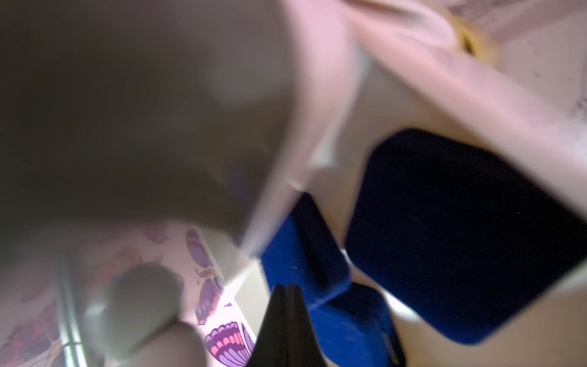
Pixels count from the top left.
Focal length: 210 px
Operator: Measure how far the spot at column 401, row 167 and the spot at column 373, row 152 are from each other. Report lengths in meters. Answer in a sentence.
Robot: Going straight from the spot at column 401, row 167 to the spot at column 373, row 152 covers 0.010 m.
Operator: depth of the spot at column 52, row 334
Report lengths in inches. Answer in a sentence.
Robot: Looking through the camera, the spot at column 52, row 334 is about 2.9 in away.
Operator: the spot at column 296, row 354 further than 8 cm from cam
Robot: no
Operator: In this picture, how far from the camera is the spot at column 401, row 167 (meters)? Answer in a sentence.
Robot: The z-distance from the camera to the spot at column 401, row 167 is 0.066 m.
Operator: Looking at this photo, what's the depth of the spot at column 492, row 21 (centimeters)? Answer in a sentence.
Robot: Looking through the camera, the spot at column 492, row 21 is about 10.8 cm away.
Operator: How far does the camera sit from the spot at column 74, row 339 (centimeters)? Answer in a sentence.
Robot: In camera coordinates, the spot at column 74, row 339 has a depth of 7.5 cm.
